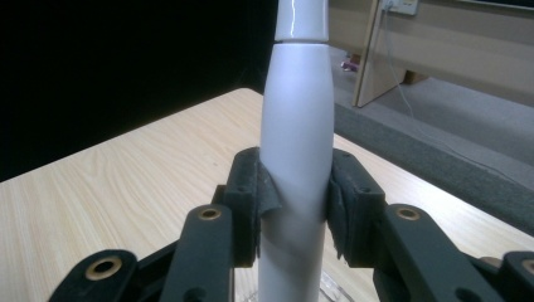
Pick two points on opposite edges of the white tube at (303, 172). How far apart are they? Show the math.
True size ≈ 2.0 cm
Endpoints: (269, 172), (328, 173)
Size in pixels = √((328 - 269)² + (173 - 172)²) = 59 px
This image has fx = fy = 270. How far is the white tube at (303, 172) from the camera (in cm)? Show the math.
Depth = focal length · true size / size in pixels = 270 · 2.0 / 59 = 9.2 cm
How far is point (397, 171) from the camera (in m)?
0.42
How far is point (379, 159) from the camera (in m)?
0.45
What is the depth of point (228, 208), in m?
0.07
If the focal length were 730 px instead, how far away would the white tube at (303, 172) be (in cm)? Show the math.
Depth = focal length · true size / size in pixels = 730 · 2.0 / 59 = 24.7 cm
